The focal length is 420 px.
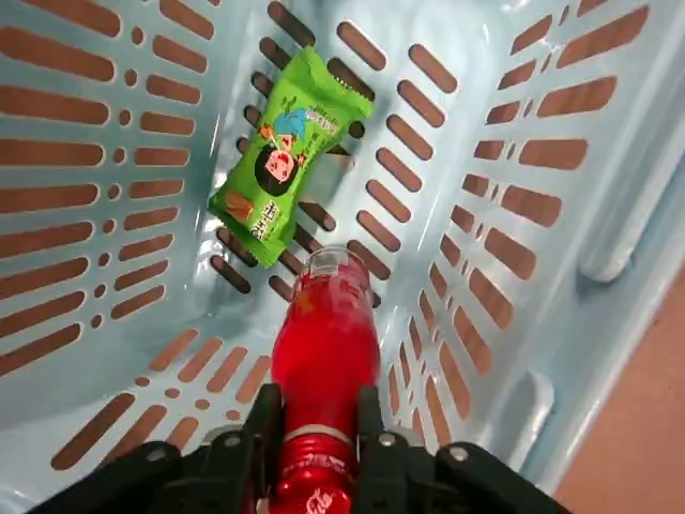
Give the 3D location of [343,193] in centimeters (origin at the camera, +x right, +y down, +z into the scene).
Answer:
(-0.1, -4.5, 28.4)

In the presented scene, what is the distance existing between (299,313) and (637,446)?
289 mm

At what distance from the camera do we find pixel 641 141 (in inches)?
4.18

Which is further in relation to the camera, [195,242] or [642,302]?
[195,242]

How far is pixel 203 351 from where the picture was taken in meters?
0.28

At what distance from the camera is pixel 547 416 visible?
0.12m

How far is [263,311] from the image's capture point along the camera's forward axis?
31.3 centimetres

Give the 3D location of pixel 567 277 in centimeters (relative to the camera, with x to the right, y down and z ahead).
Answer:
(6.6, 0.6, 12.2)

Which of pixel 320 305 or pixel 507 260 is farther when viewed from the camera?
pixel 320 305

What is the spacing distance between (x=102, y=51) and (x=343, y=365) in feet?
0.55

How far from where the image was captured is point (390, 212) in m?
0.28

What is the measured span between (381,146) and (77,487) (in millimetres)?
236

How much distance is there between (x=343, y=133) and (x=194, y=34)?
0.323ft

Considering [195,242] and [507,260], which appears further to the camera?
[195,242]

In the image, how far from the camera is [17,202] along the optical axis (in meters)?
0.16

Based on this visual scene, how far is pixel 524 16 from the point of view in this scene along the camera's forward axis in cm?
21.9

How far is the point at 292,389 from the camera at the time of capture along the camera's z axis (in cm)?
15.1

